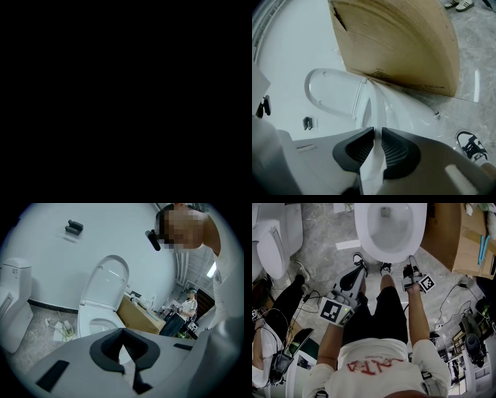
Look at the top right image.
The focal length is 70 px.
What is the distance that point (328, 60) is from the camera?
62.4 centimetres

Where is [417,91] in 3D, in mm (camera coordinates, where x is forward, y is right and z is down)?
(535, 397, -51)

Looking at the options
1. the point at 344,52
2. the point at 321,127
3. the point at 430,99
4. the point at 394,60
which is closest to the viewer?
the point at 394,60

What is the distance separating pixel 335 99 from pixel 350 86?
0.576ft

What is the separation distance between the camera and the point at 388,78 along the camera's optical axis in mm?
417

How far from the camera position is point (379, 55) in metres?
0.170

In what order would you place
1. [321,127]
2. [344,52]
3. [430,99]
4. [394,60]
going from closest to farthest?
[394,60]
[344,52]
[430,99]
[321,127]

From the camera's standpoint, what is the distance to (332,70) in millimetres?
454

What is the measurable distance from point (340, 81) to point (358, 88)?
6.38 inches

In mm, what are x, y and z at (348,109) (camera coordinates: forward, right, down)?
(587, -235, 108)

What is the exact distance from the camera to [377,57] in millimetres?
190

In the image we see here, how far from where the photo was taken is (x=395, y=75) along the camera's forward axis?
306 mm

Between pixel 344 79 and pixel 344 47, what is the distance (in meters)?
0.370

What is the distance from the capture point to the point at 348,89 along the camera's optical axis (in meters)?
0.533

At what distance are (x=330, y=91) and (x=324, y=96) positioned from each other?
0.092 metres

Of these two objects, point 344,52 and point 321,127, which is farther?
point 321,127

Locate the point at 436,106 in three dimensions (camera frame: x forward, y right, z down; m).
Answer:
(0.364, 0.455, 0.069)

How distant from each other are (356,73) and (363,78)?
2.56 inches

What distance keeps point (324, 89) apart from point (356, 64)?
0.401m

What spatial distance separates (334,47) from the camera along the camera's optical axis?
22.96 inches

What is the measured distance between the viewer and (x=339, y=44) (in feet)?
0.509

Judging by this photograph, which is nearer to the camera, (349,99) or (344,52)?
(344,52)
